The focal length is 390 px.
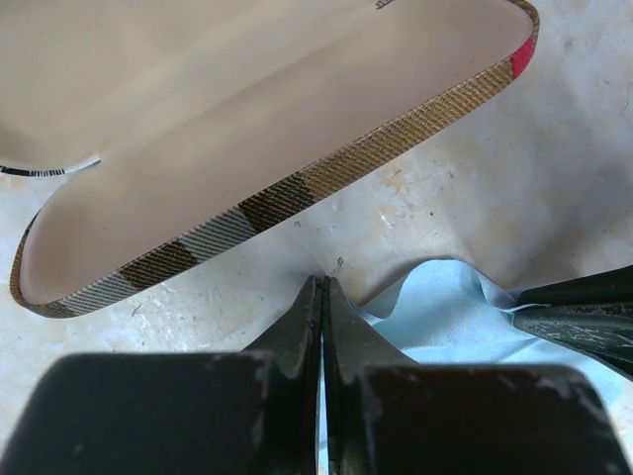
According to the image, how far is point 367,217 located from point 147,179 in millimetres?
81

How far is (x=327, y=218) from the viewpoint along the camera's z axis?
148 mm

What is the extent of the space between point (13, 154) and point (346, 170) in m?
0.115

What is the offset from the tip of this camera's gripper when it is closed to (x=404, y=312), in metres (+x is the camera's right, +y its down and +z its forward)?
(0.032, 0.010, 0.005)

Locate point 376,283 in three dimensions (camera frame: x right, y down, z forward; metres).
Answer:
(0.022, 0.018, 0.155)

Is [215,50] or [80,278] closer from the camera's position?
[80,278]

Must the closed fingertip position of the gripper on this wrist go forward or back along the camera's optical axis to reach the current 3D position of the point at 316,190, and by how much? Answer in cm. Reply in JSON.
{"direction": "back", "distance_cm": 5.4}

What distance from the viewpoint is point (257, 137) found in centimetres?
14.0

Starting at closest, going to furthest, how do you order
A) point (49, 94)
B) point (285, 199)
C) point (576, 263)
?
point (285, 199) → point (49, 94) → point (576, 263)

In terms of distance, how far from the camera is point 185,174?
13.7cm

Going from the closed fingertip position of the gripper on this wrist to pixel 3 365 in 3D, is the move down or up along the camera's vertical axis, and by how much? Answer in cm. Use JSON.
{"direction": "down", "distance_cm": 3.0}

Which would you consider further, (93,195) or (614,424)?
(614,424)

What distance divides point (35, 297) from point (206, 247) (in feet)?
0.151

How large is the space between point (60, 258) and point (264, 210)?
6.5cm

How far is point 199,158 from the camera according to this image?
0.139 metres

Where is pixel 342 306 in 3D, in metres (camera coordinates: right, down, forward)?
(0.006, 0.020, 0.112)

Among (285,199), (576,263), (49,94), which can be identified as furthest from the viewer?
(576,263)

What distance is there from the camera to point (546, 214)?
156mm

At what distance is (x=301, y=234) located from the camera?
14.8 cm

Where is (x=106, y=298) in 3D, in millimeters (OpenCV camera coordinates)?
(-53, 15, 94)

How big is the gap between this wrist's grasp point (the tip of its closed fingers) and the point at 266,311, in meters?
0.025

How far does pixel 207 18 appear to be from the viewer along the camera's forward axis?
0.133 m

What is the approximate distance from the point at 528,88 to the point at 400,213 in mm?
69

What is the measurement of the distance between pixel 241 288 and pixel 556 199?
0.131 meters

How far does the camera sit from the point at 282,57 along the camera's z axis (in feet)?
0.450

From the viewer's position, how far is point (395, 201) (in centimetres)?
15.0

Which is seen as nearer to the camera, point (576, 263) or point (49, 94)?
point (49, 94)
